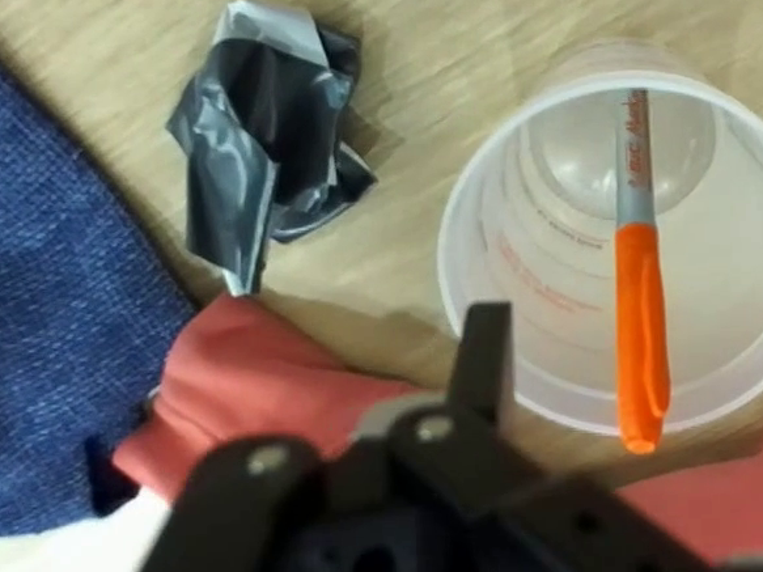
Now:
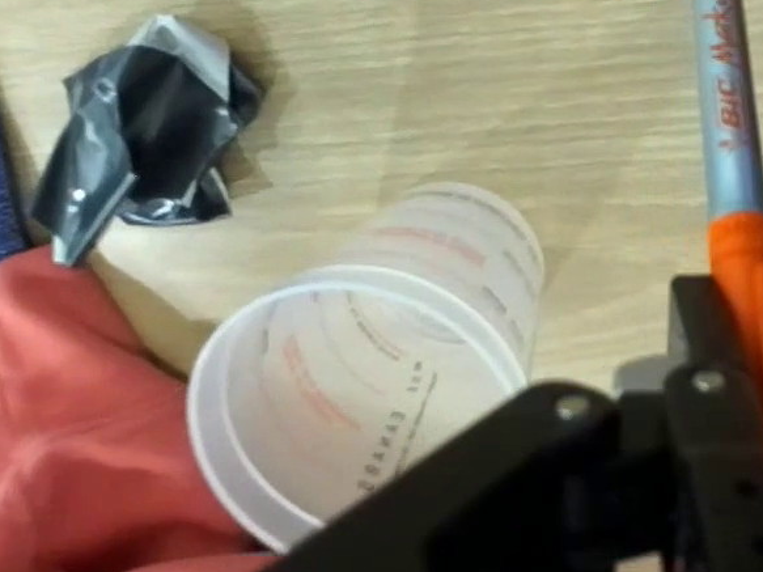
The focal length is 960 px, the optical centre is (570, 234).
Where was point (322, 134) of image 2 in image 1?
[431, 63]
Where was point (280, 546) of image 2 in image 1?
[592, 431]
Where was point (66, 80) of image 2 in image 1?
[168, 124]
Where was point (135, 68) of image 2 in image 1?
[230, 64]
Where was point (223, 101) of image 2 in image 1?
[324, 67]
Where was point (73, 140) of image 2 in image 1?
[203, 160]
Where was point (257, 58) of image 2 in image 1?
[338, 14]
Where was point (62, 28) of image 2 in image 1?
[143, 74]
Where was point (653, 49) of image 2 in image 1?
out of view
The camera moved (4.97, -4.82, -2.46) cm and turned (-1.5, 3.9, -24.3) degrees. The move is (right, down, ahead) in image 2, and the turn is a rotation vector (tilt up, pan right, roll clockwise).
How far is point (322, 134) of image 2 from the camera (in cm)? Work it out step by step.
In image 1: (431, 63)
Lens distortion: small
With the camera's turn undone = (431, 63) rotated by (1.5, -3.9, 24.3) degrees = (454, -21)
Shift in y = -21 - 134 = -155 px
Pixels from centre = -21 - 234 = -255 px
Depth = (focal length × move down - pixels from centre × move ahead) / shift = (960 × (-4.82) - (-255) × (-2.46)) / (-155) = (-4627.2 - 627.3) / (-155) = -5254.5 / (-155) = 33.9 cm
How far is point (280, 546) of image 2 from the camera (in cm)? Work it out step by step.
In image 1: (592, 431)
Lens distortion: small
With the camera's turn undone = (592, 431) rotated by (1.5, -3.9, 24.3) degrees = (451, 384)
Shift in x = 451 - 280 = 171 px
Pixels from centre = 451 - 570 = -119 px
Depth = (focal length × move right - pixels from centre × move ahead) / shift = (960 × 4.97 - (-119) × (-2.46)) / 171 = (4771.2 - 292.74) / 171 = 4478.46 / 171 = 26.2 cm
